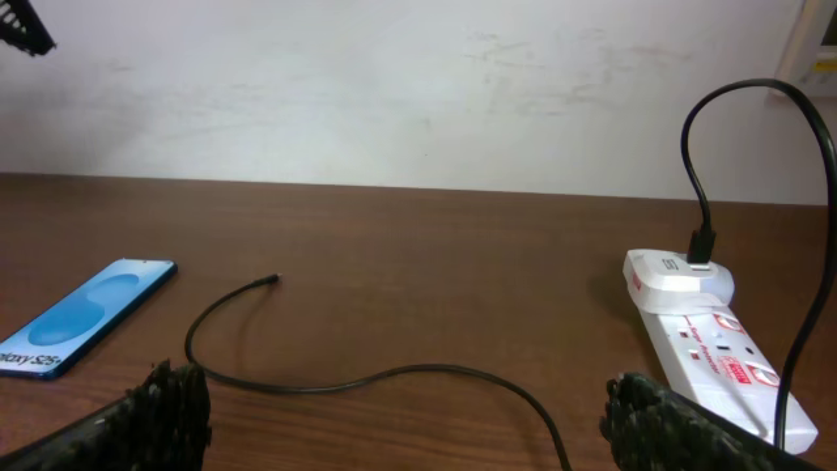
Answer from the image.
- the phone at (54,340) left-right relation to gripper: Left.
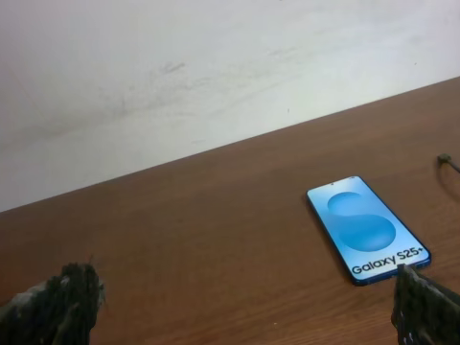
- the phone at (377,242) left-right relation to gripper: Right.
